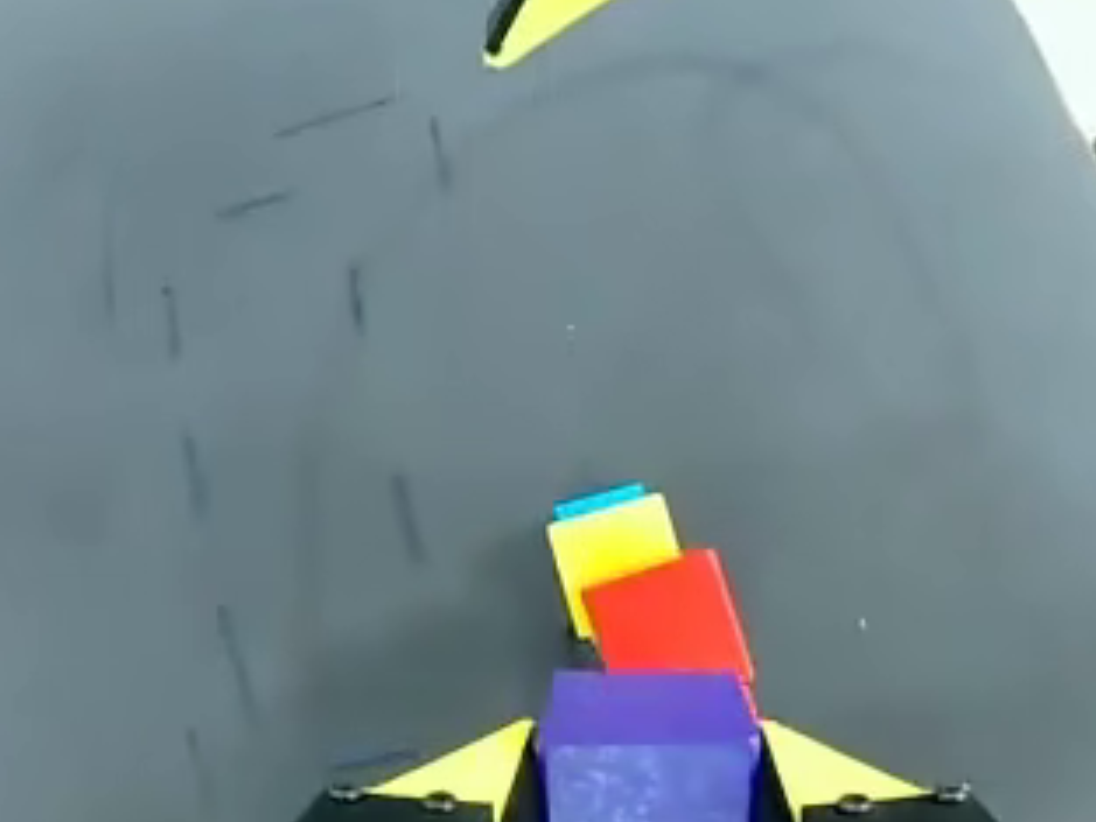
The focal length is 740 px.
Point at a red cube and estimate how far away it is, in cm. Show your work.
Pixel: (667, 613)
Edges: (603, 654), (733, 611)
Span in the image = √((733 − 603)² + (654 − 611)²) = 137 px
Actual span ≈ 2.9 cm
Distance = focal length × actual span ÷ span in the image = 740 × 2.9 ÷ 137 = 15.7 cm
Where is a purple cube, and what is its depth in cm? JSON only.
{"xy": [646, 753], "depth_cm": 9.7}
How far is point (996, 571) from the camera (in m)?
0.289
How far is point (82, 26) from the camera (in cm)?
27.7
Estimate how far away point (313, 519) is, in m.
0.260
